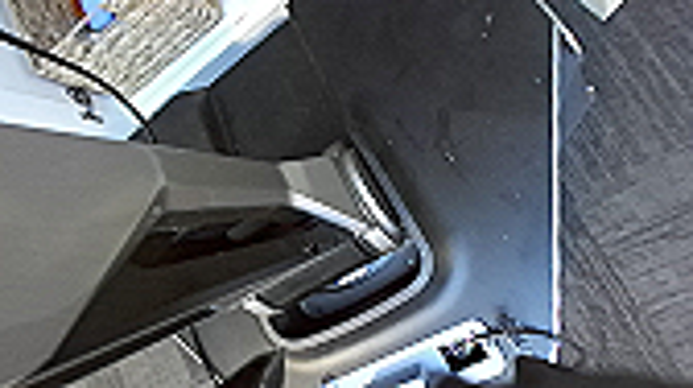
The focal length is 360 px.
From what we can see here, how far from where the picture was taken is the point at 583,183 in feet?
2.010

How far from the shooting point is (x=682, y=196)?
56.8cm

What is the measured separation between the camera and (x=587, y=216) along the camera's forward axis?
0.611m

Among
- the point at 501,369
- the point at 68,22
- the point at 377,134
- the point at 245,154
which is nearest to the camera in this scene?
the point at 501,369

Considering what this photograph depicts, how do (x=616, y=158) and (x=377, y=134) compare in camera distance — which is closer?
(x=377, y=134)

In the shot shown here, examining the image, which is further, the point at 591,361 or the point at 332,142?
the point at 591,361

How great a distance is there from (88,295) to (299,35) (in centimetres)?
50.6

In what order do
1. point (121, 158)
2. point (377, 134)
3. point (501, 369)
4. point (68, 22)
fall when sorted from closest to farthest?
point (121, 158) → point (501, 369) → point (377, 134) → point (68, 22)

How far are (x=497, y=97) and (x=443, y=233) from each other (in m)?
0.155

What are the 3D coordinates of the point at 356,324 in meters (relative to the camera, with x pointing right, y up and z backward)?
(0.022, -0.138, -0.391)

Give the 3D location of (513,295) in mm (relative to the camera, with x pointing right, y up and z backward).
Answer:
(176, -97, -356)

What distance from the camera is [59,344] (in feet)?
0.328

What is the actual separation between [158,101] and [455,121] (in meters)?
0.700

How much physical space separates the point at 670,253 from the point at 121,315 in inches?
29.96

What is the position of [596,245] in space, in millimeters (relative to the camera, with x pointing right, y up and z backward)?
(440, -82, -608)

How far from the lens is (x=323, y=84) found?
49.7cm

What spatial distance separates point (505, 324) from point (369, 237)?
0.538ft

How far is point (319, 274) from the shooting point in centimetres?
37.6

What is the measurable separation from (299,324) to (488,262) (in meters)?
0.237

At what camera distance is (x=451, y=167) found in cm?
38.9

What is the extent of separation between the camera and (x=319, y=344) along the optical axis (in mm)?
422

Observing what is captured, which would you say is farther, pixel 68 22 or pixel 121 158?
pixel 68 22

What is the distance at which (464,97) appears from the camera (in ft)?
1.287
